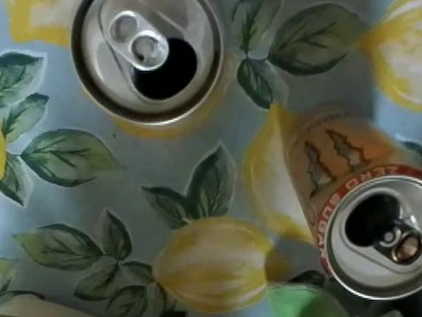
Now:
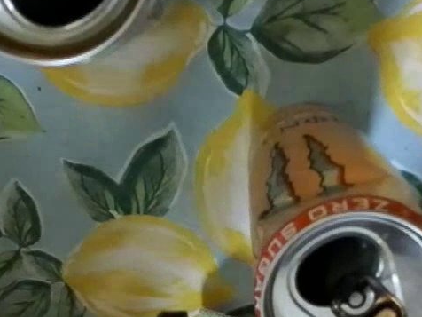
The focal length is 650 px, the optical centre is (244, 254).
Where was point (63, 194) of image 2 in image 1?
[144, 212]
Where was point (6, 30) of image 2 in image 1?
[134, 106]
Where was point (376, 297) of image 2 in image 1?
[402, 233]
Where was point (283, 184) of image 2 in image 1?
[320, 169]
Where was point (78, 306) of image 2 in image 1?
[169, 299]
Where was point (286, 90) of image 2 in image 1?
[303, 97]
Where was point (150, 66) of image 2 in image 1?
hidden
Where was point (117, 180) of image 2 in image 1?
[184, 194]
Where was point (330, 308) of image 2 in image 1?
[372, 246]
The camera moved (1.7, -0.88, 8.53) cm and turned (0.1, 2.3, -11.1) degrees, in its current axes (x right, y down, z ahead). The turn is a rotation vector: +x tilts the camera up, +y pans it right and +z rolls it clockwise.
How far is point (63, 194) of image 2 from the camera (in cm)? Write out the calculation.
Match in image 1: (144, 212)
Lens distortion: small
With the camera's turn undone = (144, 212) rotated by (-0.1, -2.3, 11.1) degrees = (127, 192)
Shift in x = 127 - 63 = 64 px
Pixels from centre = 127 - 244 = -117 px
Depth = (focal length · move right - pixels from centre · move ahead) / shift = (650 · 1.7 - (-117) · 8.53) / 64 = (1105 - (-998.01)) / 64 = 2103.01 / 64 = 32.9 cm
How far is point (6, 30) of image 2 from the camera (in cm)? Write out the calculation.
Match in image 1: (134, 106)
Lens distortion: small
With the camera's turn undone = (134, 106) rotated by (-0.1, -2.3, 11.1) degrees = (138, 85)
Shift in x = 138 - 6 = 132 px
Pixels from centre = 138 - 244 = -106 px
Depth = (focal length · move right - pixels from centre · move ahead) / shift = (650 · 1.7 - (-106) · 8.53) / 132 = (1105 - (-904.18)) / 132 = 2009.18 / 132 = 15.2 cm
